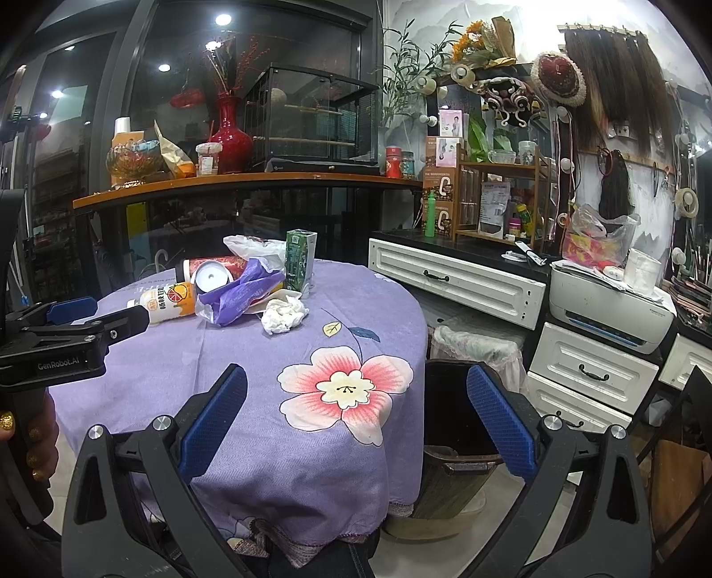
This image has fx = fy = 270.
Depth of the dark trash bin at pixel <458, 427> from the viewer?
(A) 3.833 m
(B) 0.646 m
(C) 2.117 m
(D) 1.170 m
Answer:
(B) 0.646 m
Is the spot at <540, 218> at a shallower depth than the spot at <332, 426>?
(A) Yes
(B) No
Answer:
(B) No
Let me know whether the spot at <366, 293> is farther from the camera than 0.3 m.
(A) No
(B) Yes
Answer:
(B) Yes
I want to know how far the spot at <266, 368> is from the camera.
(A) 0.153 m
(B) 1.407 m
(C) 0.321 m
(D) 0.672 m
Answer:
(C) 0.321 m
